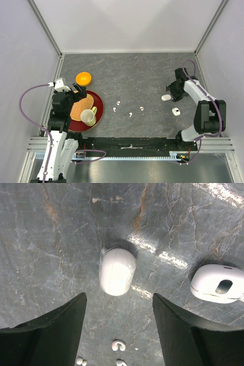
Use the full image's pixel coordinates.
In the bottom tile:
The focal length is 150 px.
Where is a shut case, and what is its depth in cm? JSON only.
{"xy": [117, 271], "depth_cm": 16.6}
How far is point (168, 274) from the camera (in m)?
0.187
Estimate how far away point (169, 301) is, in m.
0.115
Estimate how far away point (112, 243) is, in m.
0.177
